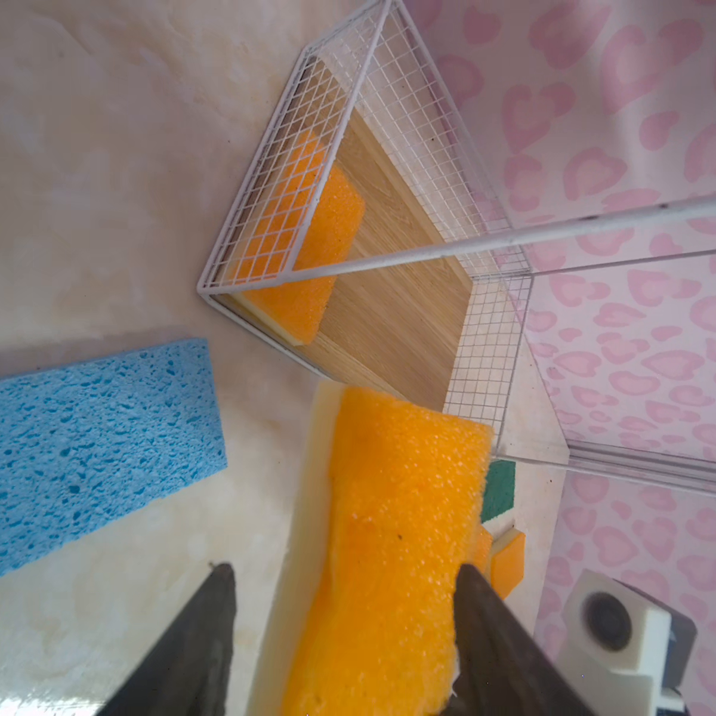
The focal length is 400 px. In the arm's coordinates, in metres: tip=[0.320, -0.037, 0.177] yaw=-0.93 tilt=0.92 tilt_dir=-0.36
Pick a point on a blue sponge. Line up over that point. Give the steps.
Blue sponge: at (56, 448)
Spot straight below the gripper: (105, 464)
Gap right in the picture: about -0.019 m
Gap up in the picture: about 0.011 m
Picture right, in the arm's axes = (cos(yaw), sin(yaw)) = (cos(-0.93), sin(-0.93)) = (0.598, -0.802)
Picture up, in the arm's axes = (-sin(yaw), cos(yaw)) = (0.802, 0.598)
Move = gap right * picture right + gap up * picture up = -0.019 * (0.598, -0.802) + 0.011 * (0.802, 0.598) = (-0.003, 0.022) m
Goal = tip + move = (0.320, -0.037) + (-0.003, 0.022) = (0.317, -0.015) m
Length of the move = sqrt((-0.003)^2 + 0.022^2) = 0.022 m
Already lined up (within 0.02 m)? 0.022 >= 0.02, so no
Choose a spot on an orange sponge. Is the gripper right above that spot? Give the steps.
Orange sponge: at (287, 306)
Spot straight below the gripper: (105, 464)
Gap right in the picture: about 0.102 m
Gap up in the picture: about 0.078 m
Picture right, in the arm's axes = (cos(yaw), sin(yaw)) = (cos(-0.93), sin(-0.93)) = (0.598, -0.802)
Picture up, in the arm's axes = (-sin(yaw), cos(yaw)) = (0.802, 0.598)
Move = gap right * picture right + gap up * picture up = 0.102 * (0.598, -0.802) + 0.078 * (0.802, 0.598) = (0.124, -0.035) m
Goal = tip + move = (0.320, -0.037) + (0.124, -0.035) = (0.444, -0.072) m
Length of the move = sqrt(0.124^2 + (-0.035)^2) = 0.129 m
Lined up (within 0.02 m)? 0.129 >= 0.02, so no
